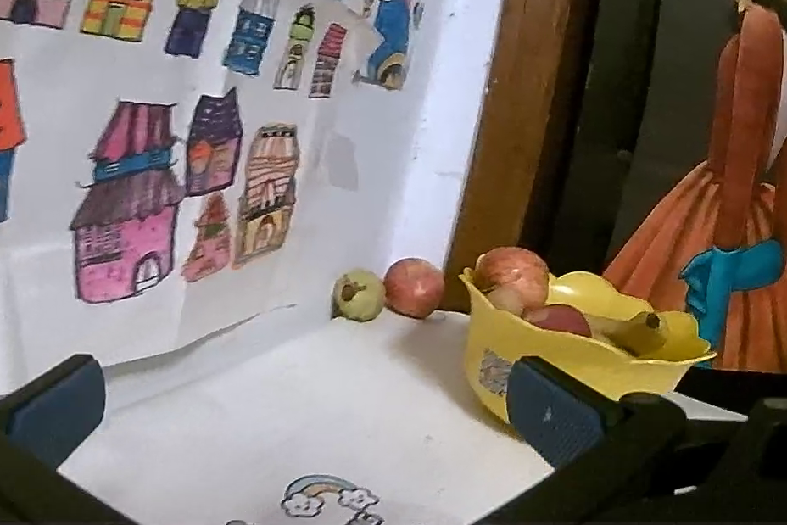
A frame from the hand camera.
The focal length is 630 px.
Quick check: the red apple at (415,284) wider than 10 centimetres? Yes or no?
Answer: No.
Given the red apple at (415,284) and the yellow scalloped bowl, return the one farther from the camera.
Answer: The red apple.
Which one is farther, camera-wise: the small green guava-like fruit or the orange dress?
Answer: The orange dress.
